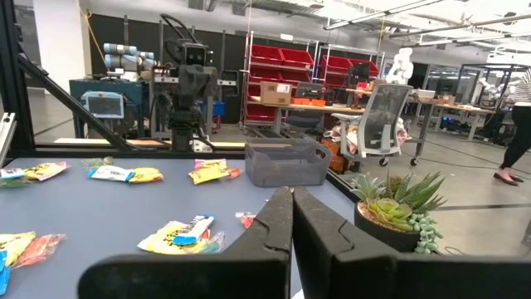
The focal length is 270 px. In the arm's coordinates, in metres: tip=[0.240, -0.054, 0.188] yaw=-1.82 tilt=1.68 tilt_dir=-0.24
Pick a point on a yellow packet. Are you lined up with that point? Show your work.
Yellow packet: at (15, 242)
Where the gripper would land, going straight down: below the image
Offset right in the image ≈ -0.320 m
Offset up in the image ≈ 0.199 m
Image right, in the arm's axes = (cos(yaw), sin(yaw)) = (cos(-1.82), sin(-1.82)) = (-0.247, -0.969)
Image up, in the arm's axes = (-sin(yaw), cos(yaw)) = (0.969, -0.247)
Move = offset right · image right + offset up · image up = -0.320 · (-0.247, -0.969) + 0.199 · (0.969, -0.247) = (0.272, 0.261) m
Goal = tip + move = (0.240, -0.054) + (0.272, 0.261) = (0.512, 0.207) m
Distance to move = √(0.272² + 0.261²) = 0.377 m
Lined up (within 0.02 m)? 0.377 ≥ 0.02, so no
